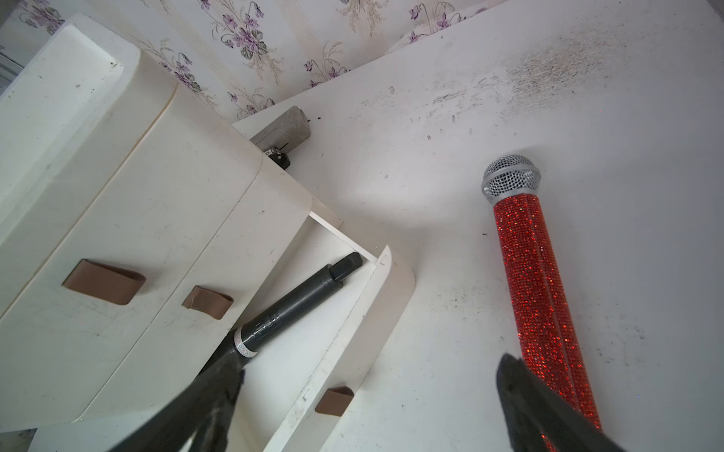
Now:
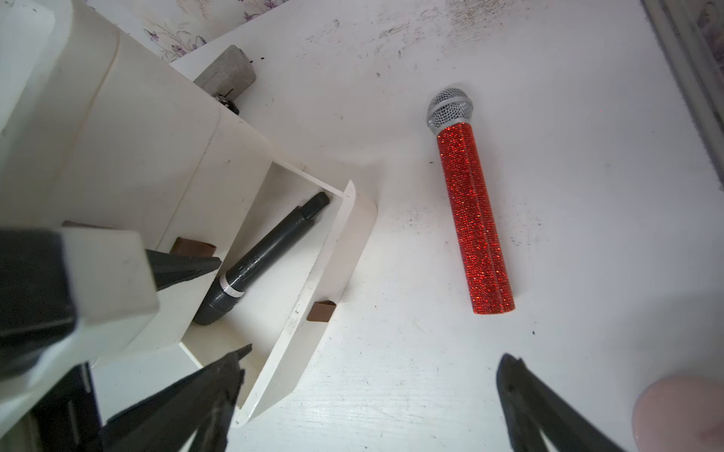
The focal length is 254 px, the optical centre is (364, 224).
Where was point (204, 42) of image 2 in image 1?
[273, 103]
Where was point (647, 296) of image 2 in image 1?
out of view
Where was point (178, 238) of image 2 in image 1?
[195, 287]
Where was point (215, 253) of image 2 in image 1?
[232, 306]
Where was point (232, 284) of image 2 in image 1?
[245, 341]
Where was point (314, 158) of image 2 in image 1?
[353, 214]
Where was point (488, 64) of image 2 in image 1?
[557, 132]
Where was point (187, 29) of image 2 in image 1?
[261, 93]
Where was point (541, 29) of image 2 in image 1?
[626, 98]
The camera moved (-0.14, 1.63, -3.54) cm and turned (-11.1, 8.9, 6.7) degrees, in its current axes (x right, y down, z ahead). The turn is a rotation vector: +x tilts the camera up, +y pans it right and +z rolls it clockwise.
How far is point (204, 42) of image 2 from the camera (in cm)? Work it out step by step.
Same point in image 1: (273, 103)
Lens distortion: small, but non-square pixels can throw off triangulation
Depth by eye ≈ 52.7 cm
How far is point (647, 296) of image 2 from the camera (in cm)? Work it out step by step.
Same point in image 1: out of view, so can't triangulate
Depth by eye ≈ 23.0 cm
